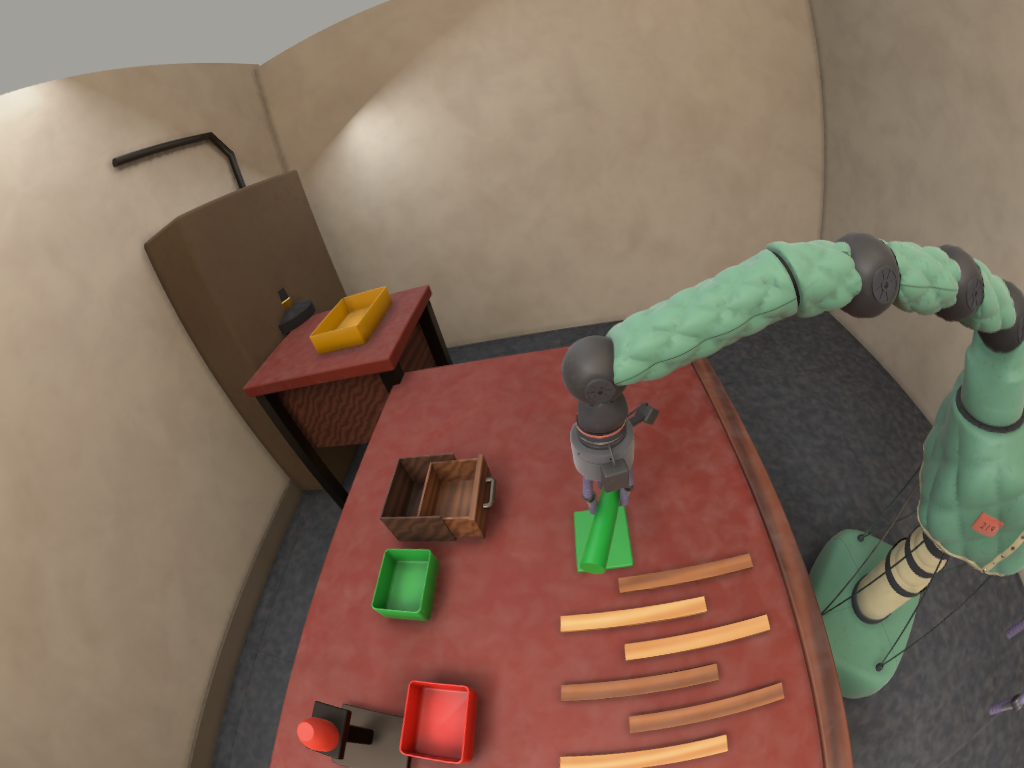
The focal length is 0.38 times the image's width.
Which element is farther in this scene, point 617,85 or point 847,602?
point 617,85

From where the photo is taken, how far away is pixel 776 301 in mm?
312

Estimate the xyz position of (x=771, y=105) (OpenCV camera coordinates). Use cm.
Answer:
(159.3, -171.0, 155.2)

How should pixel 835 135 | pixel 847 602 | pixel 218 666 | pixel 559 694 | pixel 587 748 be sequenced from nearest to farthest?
pixel 587 748 → pixel 559 694 → pixel 847 602 → pixel 218 666 → pixel 835 135

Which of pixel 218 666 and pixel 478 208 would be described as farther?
pixel 478 208

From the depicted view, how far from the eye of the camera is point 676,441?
792mm

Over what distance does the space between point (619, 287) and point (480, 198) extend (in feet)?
3.495

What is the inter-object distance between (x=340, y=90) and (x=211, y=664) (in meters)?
3.041

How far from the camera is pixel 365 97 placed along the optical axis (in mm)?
1719

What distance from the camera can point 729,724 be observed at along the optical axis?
1.107ft

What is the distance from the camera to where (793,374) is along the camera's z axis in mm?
1789

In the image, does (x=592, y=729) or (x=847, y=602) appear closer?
(x=592, y=729)

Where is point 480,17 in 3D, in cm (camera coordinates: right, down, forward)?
(-17.2, -199.8, 143.0)

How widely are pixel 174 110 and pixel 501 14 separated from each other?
1.772 metres

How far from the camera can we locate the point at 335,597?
0.651 meters

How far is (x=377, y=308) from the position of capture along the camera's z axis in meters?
1.364

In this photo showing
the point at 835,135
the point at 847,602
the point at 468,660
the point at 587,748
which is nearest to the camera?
the point at 587,748

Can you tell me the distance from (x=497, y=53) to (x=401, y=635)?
247.5 cm

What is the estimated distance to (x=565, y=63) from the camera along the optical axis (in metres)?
1.594

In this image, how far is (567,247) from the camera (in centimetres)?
229.9

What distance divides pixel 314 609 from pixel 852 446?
84.69 inches

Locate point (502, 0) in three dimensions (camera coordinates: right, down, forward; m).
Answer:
(-0.052, -2.079, 1.359)

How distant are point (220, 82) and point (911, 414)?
427.4 centimetres
